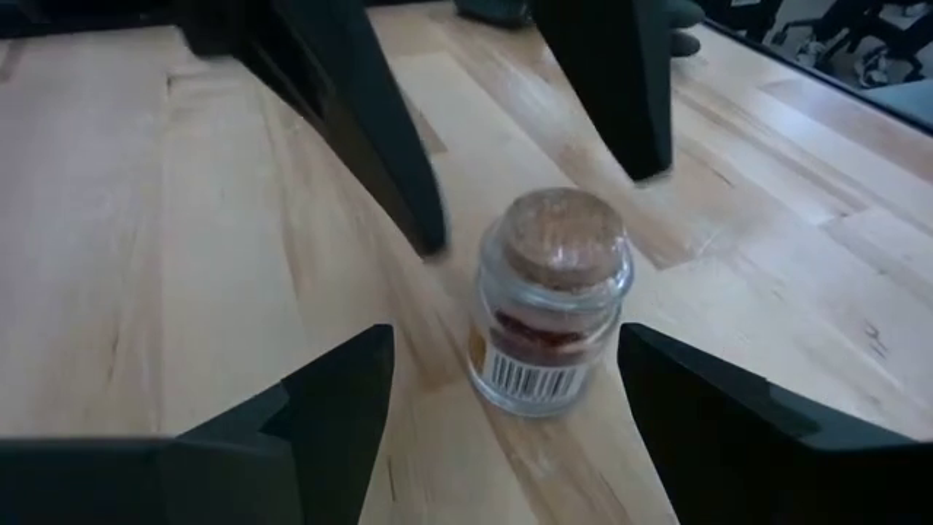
**Question:** Does the width of the jar at <556, 257> exceed 0.05 m?
**Answer:** Nope.

**Question:** Give me the depth of the barcode label at <532, 384>. In meters, please. Leave out the unit.
**Answer:** 0.127

**Question:** Distance of the jar at <556, 257> from the lens? In meters, please. Leave out the unit.
**Answer:** 0.106

